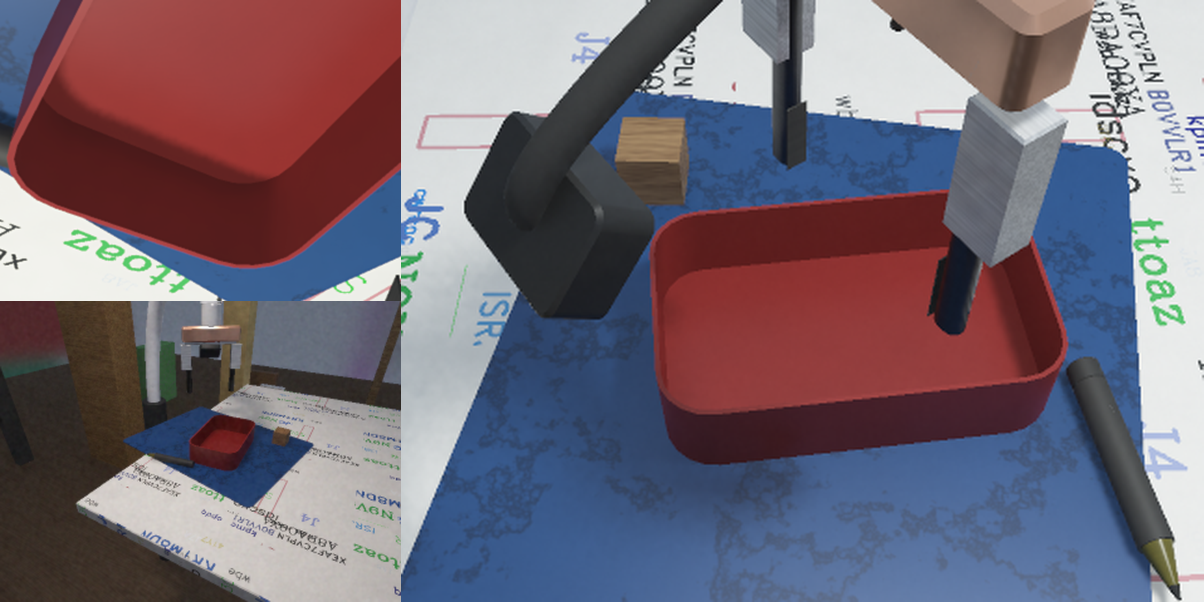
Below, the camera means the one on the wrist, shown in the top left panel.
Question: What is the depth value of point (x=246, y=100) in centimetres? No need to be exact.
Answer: 29 centimetres.

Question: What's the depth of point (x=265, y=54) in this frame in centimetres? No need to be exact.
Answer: 28 centimetres.

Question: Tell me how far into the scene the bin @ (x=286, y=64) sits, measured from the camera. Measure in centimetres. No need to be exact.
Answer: 28 centimetres.

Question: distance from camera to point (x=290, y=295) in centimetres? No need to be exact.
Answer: 41 centimetres.

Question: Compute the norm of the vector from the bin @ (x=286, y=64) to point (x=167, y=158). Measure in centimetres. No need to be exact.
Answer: 8 centimetres.

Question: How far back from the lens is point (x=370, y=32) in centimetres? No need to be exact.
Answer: 27 centimetres.

